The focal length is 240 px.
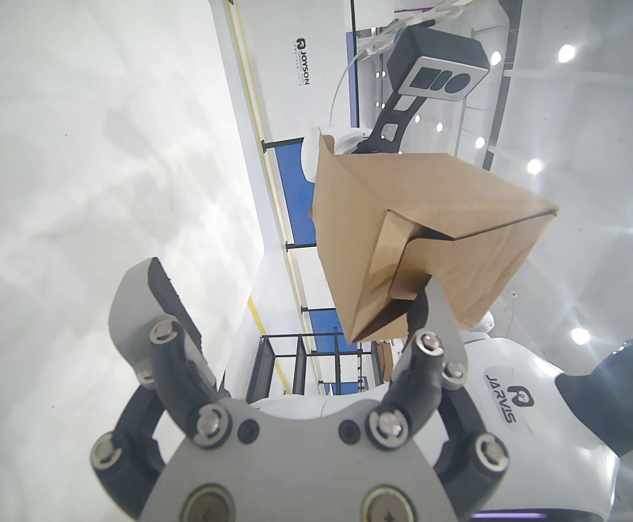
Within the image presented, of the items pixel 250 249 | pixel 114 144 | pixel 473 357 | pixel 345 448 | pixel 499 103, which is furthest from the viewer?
pixel 499 103

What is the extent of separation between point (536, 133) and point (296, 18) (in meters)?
3.446

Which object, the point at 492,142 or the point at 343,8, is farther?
the point at 492,142

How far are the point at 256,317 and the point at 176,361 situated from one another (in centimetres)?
229.1

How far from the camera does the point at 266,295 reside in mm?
2607

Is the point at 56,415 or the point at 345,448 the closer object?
the point at 345,448

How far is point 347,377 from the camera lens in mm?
3941

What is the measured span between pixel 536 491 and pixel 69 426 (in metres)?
0.509

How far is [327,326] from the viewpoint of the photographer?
401.6 cm

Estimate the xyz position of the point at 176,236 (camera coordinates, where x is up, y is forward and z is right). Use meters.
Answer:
(0.039, 0.321, -0.173)

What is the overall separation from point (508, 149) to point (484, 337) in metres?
4.551

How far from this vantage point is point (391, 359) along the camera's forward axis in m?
1.916

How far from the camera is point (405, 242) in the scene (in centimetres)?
9.5

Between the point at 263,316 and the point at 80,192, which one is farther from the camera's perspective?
the point at 263,316

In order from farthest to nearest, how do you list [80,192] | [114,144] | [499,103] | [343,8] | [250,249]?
[499,103]
[343,8]
[250,249]
[114,144]
[80,192]

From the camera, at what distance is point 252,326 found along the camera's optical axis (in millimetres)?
2164

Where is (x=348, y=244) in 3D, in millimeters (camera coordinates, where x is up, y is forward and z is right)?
(10, 124, 24)

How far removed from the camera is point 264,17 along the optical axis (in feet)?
6.966

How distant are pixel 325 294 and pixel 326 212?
12.733ft

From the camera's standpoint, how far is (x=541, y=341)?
3336mm

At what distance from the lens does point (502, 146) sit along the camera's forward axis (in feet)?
11.714

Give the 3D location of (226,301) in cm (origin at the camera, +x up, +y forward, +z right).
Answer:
(-7.2, 46.7, -15.1)

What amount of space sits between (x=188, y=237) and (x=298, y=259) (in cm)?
343.0
